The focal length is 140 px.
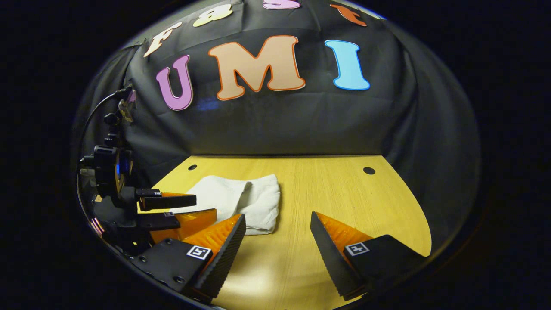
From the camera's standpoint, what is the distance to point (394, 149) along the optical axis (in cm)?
52.5

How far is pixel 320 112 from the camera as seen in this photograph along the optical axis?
52.5 centimetres

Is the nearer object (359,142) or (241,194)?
(241,194)

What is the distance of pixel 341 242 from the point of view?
0.268 ft

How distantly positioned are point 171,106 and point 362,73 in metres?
0.96

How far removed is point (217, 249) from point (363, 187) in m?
0.48

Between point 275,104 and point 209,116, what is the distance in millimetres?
336

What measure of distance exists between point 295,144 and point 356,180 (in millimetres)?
330

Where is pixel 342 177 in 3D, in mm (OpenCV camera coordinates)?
(251, 82, 475)

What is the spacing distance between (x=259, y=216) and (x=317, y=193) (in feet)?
0.69

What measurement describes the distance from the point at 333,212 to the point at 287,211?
0.439 feet

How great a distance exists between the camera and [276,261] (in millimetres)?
225

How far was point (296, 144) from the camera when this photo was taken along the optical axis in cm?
63.6

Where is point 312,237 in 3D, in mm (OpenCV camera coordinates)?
(89, 218, 279)

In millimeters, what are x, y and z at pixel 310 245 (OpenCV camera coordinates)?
(80, 231, 257)

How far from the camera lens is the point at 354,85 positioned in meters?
0.43

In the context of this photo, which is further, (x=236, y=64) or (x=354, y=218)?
(x=236, y=64)

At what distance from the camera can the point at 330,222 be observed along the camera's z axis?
11.6 cm

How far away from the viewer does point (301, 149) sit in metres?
0.65

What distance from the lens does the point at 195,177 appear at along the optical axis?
616mm

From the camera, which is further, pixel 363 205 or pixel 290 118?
pixel 290 118
